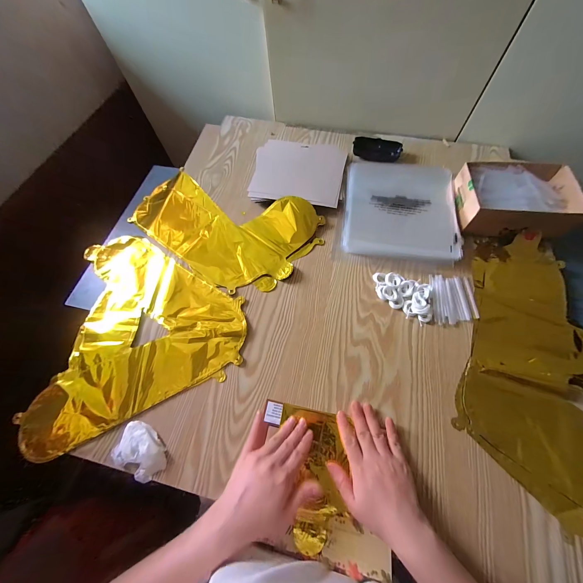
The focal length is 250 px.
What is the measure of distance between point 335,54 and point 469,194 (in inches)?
16.95

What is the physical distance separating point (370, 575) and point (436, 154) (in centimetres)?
78.7

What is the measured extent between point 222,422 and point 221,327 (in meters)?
0.15

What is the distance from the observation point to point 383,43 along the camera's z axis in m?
0.54

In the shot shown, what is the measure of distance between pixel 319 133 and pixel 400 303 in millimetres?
502

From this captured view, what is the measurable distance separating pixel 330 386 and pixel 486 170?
509mm

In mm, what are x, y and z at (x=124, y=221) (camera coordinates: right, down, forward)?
(-401, -169, 601)

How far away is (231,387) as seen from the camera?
0.41 metres

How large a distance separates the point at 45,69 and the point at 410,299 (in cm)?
117.0

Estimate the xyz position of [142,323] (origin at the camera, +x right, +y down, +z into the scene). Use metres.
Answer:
(-0.273, 0.059, 0.460)

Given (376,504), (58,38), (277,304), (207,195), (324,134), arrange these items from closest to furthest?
(376,504) → (277,304) → (207,195) → (324,134) → (58,38)

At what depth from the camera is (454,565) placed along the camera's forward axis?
0.27 metres

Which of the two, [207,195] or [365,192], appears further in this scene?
[207,195]

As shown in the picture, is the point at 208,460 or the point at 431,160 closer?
the point at 208,460

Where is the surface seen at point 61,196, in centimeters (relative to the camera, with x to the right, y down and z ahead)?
(-75.1, -31.0, 81.6)

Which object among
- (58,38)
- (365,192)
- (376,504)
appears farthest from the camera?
(58,38)

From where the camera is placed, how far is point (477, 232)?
48.8 centimetres

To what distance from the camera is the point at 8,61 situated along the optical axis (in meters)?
0.64

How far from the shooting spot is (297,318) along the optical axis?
44.9 cm

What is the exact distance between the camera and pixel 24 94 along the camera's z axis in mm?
692

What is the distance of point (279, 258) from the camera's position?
0.50 metres

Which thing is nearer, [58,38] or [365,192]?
[365,192]

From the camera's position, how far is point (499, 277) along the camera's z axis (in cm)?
46.2
